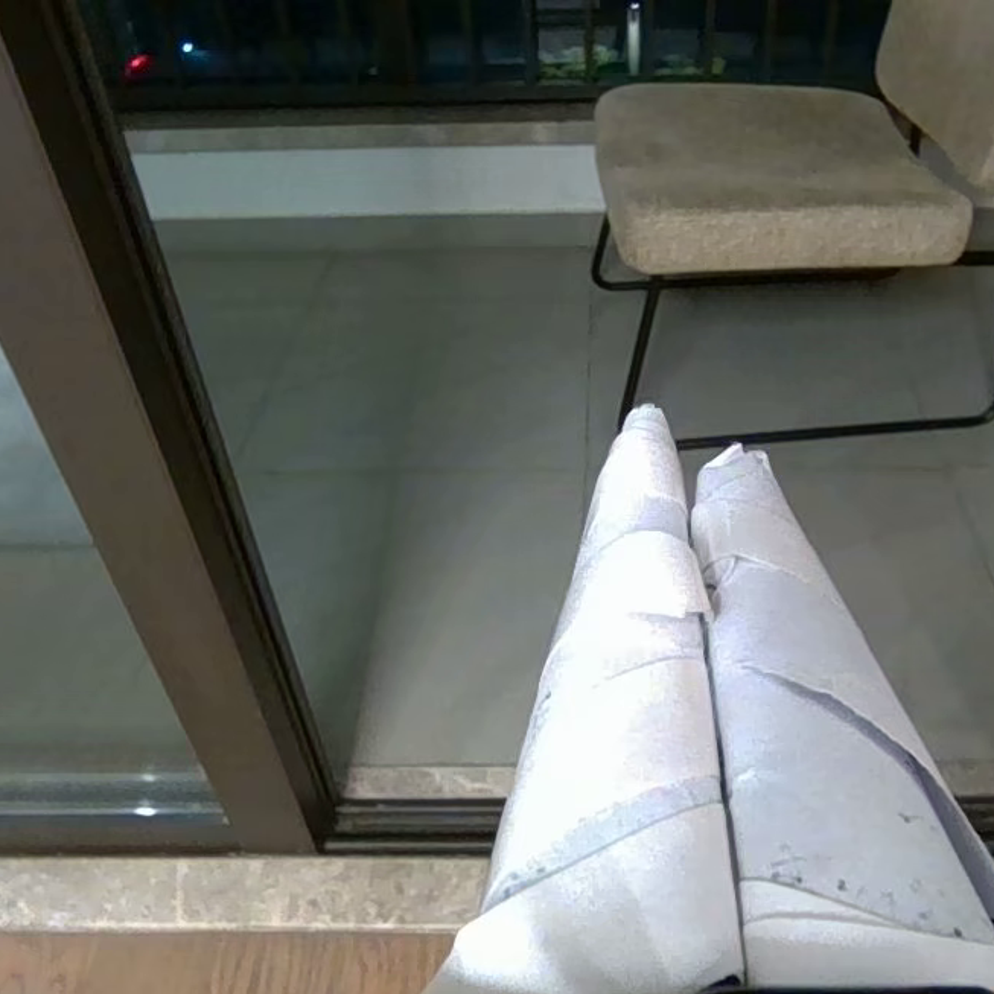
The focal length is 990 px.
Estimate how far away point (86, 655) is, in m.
1.32
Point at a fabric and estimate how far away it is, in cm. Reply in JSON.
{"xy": [758, 177], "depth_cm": 149.3}
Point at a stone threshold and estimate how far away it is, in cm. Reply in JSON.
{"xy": [14, 892], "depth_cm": 104.1}
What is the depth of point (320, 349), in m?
1.90
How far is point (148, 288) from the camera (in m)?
0.68
